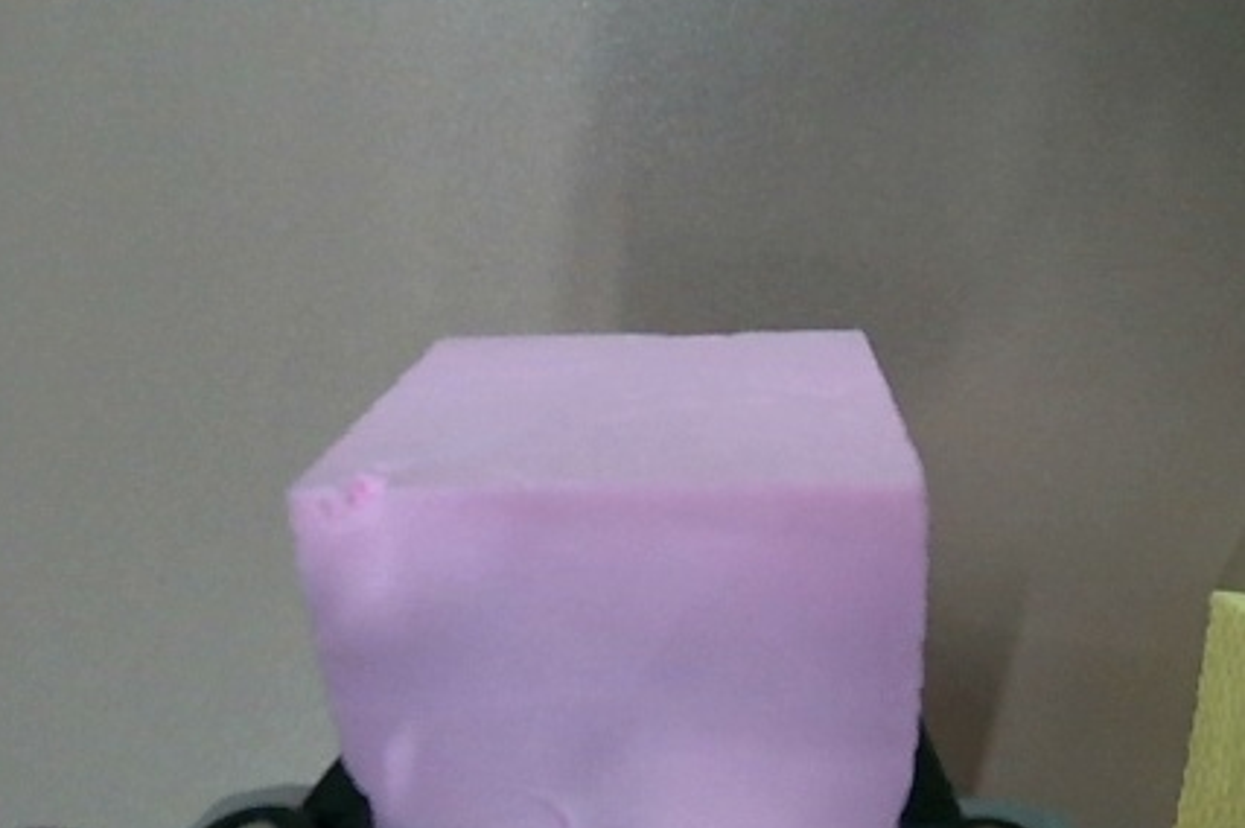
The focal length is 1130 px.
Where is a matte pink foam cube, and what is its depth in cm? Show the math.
Pixel: (613, 569)
Endpoints: (319, 658), (919, 658)
Size in the image = 919 − 319 = 600 px
Physical size ≈ 6.1 cm
Distance from the camera = focal length × physical size ÷ size in the image = 1130 × 6.1 ÷ 600 = 11.5 cm
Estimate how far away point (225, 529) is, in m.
0.234
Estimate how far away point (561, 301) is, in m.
0.230
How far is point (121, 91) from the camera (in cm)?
22.7
